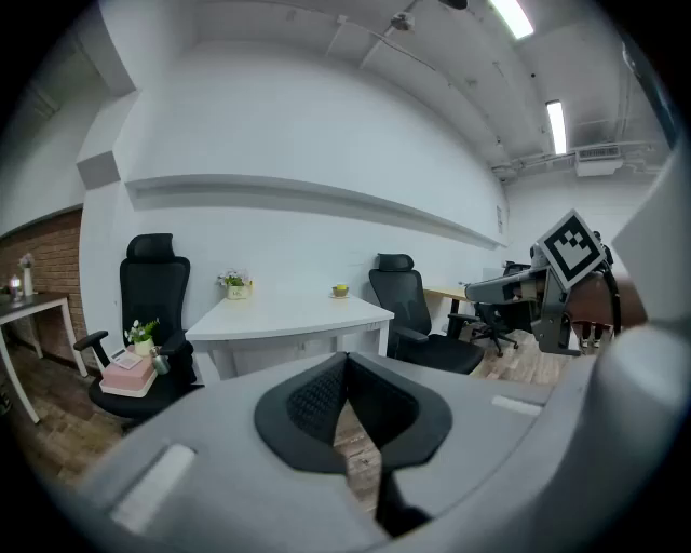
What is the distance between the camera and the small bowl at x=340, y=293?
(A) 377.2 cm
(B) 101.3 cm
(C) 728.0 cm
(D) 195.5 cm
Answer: B
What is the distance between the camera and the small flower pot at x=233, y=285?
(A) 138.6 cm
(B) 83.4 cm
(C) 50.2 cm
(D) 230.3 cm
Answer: B
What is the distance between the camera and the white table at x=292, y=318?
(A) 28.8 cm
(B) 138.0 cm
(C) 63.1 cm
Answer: C
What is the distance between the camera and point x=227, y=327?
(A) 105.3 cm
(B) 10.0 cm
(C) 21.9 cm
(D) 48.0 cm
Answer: D
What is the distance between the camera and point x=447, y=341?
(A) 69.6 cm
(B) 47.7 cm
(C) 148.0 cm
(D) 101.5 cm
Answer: D
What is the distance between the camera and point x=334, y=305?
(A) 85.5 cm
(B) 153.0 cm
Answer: A
